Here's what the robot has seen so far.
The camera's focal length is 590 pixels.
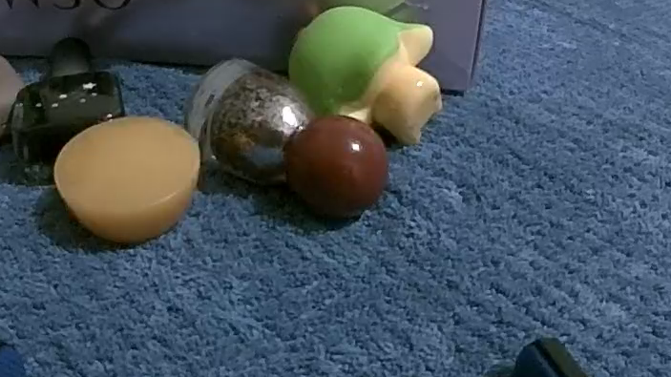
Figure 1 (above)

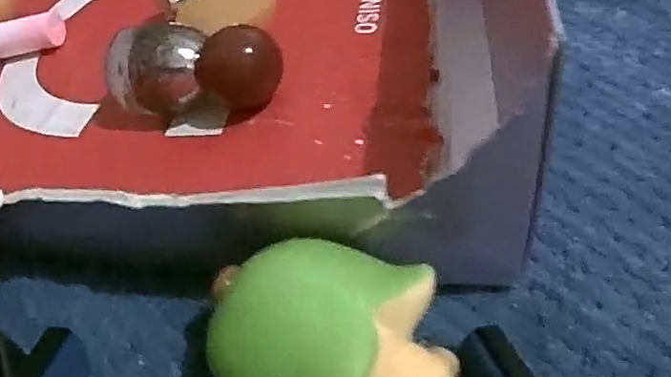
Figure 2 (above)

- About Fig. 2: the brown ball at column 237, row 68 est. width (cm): 2.6
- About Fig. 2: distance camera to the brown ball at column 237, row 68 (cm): 17.3
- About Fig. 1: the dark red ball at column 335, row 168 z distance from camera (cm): 14.4
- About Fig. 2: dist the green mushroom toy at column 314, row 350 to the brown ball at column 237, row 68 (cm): 10.1
